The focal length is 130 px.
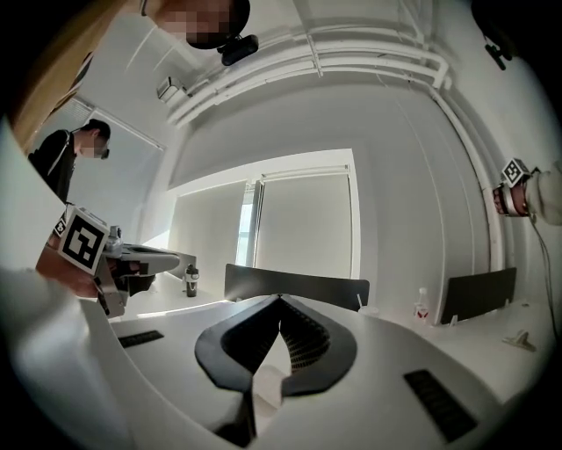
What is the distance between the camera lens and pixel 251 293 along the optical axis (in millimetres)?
698

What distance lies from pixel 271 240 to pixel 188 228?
1.028 meters

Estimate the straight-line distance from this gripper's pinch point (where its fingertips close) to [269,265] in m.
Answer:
0.884

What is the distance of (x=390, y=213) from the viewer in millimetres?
591

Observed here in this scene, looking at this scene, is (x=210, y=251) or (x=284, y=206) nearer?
(x=284, y=206)

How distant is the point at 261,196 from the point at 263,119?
30.24 inches

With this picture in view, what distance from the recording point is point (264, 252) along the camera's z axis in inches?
38.91

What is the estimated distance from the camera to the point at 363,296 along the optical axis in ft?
1.610

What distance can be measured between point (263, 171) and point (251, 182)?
0.167 metres

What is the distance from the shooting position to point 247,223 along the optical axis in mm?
1086

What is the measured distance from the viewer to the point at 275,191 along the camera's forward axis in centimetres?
105.4

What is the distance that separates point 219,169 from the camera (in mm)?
1096

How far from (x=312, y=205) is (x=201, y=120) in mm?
2346

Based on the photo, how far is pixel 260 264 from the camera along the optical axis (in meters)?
0.984

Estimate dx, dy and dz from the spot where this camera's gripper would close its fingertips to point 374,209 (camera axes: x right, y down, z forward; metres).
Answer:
(0.501, -0.149, 0.502)

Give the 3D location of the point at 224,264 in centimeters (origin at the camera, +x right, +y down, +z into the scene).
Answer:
(-46.7, 30.9, 103.6)

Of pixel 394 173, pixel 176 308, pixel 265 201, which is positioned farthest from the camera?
pixel 265 201

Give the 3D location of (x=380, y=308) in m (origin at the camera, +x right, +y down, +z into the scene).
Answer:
(0.509, 0.411, 0.517)

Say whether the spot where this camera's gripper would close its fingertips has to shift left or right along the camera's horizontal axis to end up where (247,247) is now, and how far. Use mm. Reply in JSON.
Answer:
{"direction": "left", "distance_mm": 260}

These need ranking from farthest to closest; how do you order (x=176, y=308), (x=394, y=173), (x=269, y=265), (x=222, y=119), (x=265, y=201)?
(x=222, y=119), (x=265, y=201), (x=269, y=265), (x=394, y=173), (x=176, y=308)

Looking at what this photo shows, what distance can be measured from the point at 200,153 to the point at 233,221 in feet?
3.407

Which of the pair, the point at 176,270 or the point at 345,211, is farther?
the point at 176,270

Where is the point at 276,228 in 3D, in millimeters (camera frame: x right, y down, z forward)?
(-32, 1, 991)

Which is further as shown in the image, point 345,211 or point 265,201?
point 265,201

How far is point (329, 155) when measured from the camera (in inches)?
31.50

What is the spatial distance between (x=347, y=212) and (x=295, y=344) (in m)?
0.896

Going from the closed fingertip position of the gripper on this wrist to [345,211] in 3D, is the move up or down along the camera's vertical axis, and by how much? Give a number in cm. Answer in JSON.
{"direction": "up", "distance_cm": 16.5}
